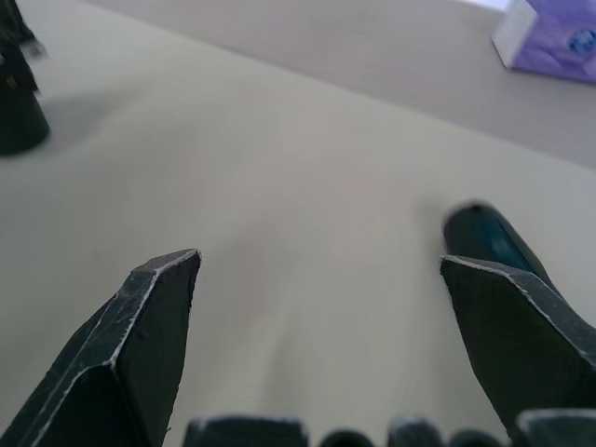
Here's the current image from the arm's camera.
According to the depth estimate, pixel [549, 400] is 2.5 inches from the camera.
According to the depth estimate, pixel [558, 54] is 15.8 inches from the camera.
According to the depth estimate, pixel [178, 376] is 3.2 inches from the camera.
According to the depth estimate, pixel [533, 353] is 2.6 inches from the camera.
